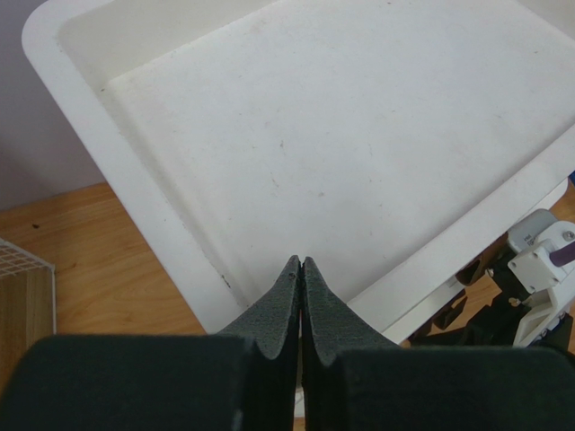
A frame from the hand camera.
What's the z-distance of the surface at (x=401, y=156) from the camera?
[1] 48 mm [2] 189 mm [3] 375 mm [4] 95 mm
[2] 189 mm
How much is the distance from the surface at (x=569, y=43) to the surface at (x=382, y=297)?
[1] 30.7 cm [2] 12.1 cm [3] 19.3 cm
[3] 19.3 cm
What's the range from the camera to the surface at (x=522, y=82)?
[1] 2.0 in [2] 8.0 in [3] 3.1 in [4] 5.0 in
[2] 8.0 in
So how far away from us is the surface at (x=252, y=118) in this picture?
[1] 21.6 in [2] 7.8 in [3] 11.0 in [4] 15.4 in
[2] 7.8 in
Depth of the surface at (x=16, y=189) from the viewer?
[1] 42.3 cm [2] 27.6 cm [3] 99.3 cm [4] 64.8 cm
[1] 42.3 cm
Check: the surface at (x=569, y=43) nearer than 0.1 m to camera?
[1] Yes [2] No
[2] No
